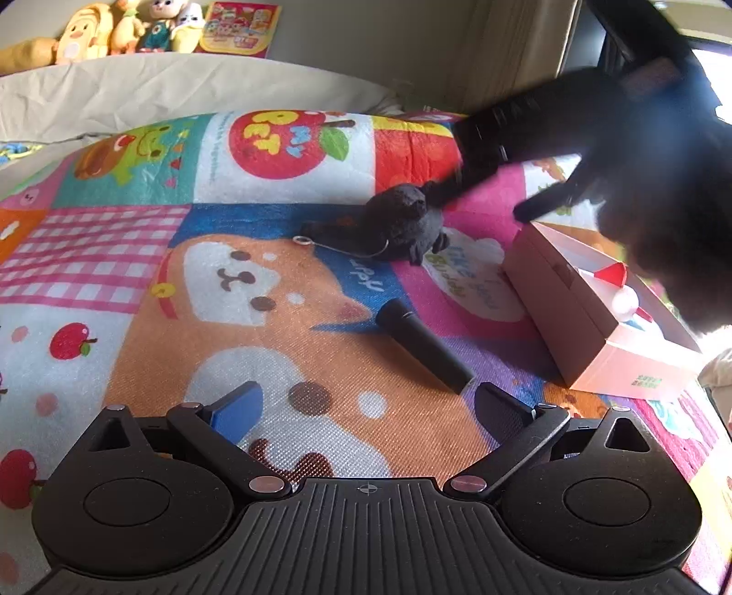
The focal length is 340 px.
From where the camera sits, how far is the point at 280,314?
215 mm

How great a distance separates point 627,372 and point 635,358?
1.7 centimetres

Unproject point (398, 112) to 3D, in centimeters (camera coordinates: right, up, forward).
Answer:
(8.5, 51.0, 82.1)

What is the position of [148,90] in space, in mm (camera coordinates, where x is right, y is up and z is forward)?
(-638, 615, 703)

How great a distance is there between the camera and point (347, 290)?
0.261m

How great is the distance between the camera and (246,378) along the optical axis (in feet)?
0.543

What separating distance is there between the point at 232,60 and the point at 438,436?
1041 millimetres

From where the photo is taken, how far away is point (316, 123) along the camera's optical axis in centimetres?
35.4

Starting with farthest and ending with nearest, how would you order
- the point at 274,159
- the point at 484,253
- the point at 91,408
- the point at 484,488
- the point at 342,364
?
the point at 484,253, the point at 274,159, the point at 342,364, the point at 91,408, the point at 484,488

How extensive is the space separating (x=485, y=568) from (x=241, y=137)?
1.334 ft

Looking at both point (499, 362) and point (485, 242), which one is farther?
point (485, 242)

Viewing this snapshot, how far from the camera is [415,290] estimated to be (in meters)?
0.290

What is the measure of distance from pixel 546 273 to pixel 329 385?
0.781 feet

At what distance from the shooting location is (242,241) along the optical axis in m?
0.280

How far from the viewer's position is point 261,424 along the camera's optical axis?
5.73 inches

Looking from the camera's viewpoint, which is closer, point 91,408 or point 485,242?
point 91,408

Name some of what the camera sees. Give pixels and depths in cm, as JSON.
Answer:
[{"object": "colourful play mat", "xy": [137, 256], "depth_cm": 22.2}, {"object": "open pink box", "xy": [571, 311], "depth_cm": 25.4}, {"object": "picture book", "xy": [240, 27], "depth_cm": 79.9}, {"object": "black cylinder", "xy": [421, 347], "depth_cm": 20.9}, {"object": "black plush toy", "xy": [403, 219], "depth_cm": 28.1}, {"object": "cream sheet", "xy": [182, 87], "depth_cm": 72.8}]

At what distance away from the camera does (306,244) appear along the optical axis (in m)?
0.305
